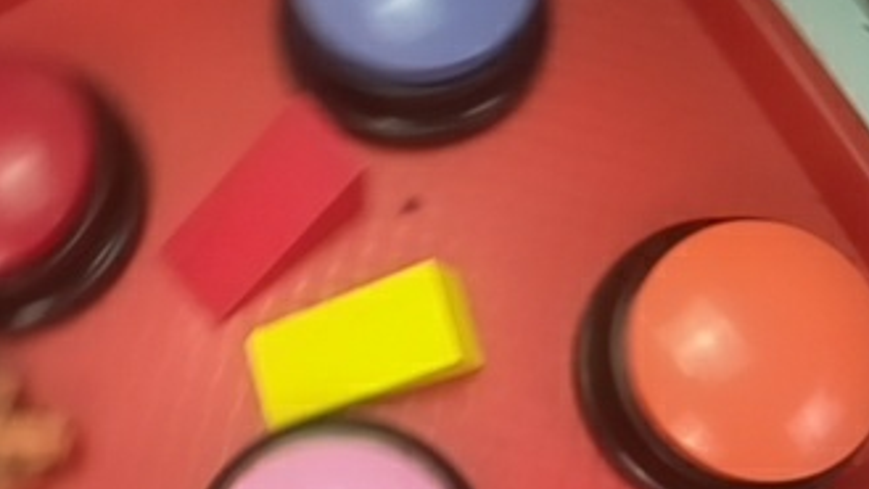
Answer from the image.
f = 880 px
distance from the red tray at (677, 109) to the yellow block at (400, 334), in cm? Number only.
12.2
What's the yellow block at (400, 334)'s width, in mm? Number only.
30
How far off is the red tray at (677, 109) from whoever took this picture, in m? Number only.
0.280
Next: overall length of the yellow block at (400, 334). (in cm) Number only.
6.7
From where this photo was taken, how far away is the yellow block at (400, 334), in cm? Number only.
24.6
